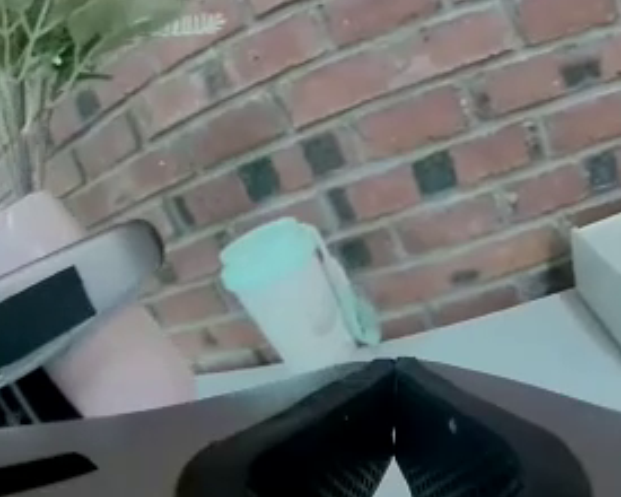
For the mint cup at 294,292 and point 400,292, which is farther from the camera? Point 400,292
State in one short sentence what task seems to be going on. The gripper may be approaching the cup to pick it up, though the task isn't certain.
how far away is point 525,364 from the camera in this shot 27.3 cm
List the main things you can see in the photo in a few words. Brick wall, lidded cup, pink vase, greenery, white surface, gripper
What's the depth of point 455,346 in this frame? 34.2 cm
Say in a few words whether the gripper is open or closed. Appears closed
